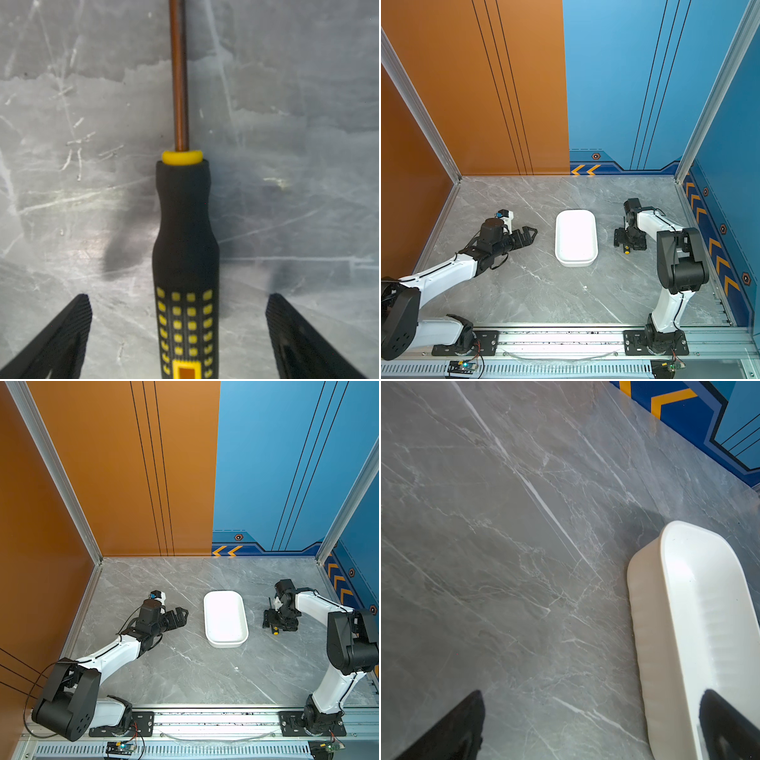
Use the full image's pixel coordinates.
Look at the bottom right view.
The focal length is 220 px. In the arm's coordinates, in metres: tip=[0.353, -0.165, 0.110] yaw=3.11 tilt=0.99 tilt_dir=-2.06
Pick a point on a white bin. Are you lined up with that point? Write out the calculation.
White bin: at (649, 638)
Where the gripper would land if lowered straight down: (521, 691)
Error right in the image ≈ 0.112 m
Error up in the image ≈ 0.041 m
Image right, in the arm's axes = (cos(yaw), sin(yaw)) = (cos(3.11), sin(3.11)) = (-1.000, 0.032)
Image up, in the arm's axes = (-sin(yaw), cos(yaw)) = (-0.032, -1.000)
Move = error right × image right + error up × image up = 0.112 × (-1.000, 0.032) + 0.041 × (-0.032, -1.000) = (-0.113, -0.037) m
Goal = tip + move = (0.353, -0.165) + (-0.113, -0.037) = (0.240, -0.202) m
Length of the move = √((-0.113)² + (-0.037)²) = 0.119 m
Lined up (within 0.02 m)? 0.119 ≥ 0.02, so no
